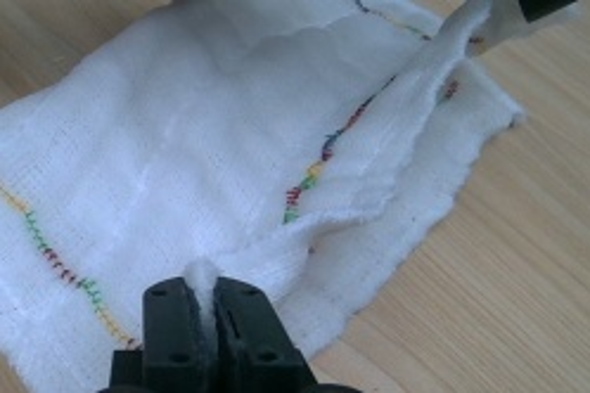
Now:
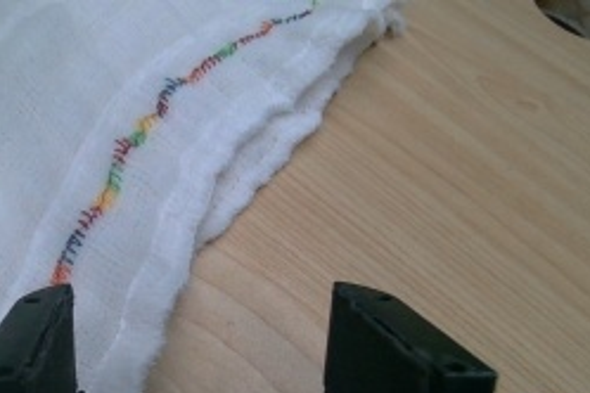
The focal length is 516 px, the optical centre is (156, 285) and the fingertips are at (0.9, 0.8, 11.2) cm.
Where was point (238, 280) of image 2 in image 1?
[380, 349]
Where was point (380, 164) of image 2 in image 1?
[505, 250]
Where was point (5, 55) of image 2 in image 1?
[199, 112]
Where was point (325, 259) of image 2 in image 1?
[458, 337]
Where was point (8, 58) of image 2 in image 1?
[201, 114]
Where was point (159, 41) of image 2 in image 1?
[316, 107]
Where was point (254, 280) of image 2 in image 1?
[395, 350]
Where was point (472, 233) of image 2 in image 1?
out of view
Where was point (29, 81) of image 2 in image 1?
[217, 133]
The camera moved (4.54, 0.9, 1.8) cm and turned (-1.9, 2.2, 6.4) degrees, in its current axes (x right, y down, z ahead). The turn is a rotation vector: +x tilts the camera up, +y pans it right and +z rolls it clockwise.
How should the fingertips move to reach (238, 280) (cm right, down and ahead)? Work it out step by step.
In image 1: (380, 349)
Lens distortion: small
Corrected for the turn = (380, 349) rotated by (1.9, -2.2, -6.4) degrees = (361, 307)
Disparity in x = 361 - 238 = 123 px
Pixels from centre = 361 - 156 = 205 px
Depth = (focal length · move right - pixels from centre · move ahead) / disparity = (516 · 4.54 - 205 · 1.8) / 123 = (2342.64 - 369) / 123 = 1973.64 / 123 = 16.0 cm
Right of the camera = (x - centre x) · depth / focal length = (238 - 156) · 16.0 / 516 = 2.5 cm
Down from the camera = (y - centre y) · depth / focal length = (280 - 285) · 16.0 / 516 = -0.2 cm
From the fingertips = (right, down, depth) - fingertips = (2.5, -0.2, 16.0) - (0.9, 0.8, 11.2) = (1.6, -1.0, 4.8) cm
Would the fingertips close on that exact spot? no
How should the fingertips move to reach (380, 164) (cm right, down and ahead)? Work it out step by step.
In image 1: (505, 250)
Lens distortion: small
Corrected for the turn = (505, 250) rotated by (1.9, -2.2, -6.4) degrees = (471, 197)
Disparity in x = 471 - 380 = 91 px
Pixels from centre = 471 - 156 = 315 px
Depth = (focal length · move right - pixels from centre · move ahead) / disparity = (516 · 4.54 - 315 · 1.8) / 91 = (2342.64 - 567) / 91 = 1775.64 / 91 = 19.5 cm
Right of the camera = (x - centre x) · depth / focal length = (380 - 156) · 19.5 / 516 = 8.5 cm
Down from the camera = (y - centre y) · depth / focal length = (164 - 285) · 19.5 / 516 = -4.6 cm
From the fingertips = (right, down, depth) - fingertips = (8.5, -4.6, 19.5) - (0.9, 0.8, 11.2) = (7.6, -5.4, 8.3) cm
Would the fingertips close on that exact spot? no
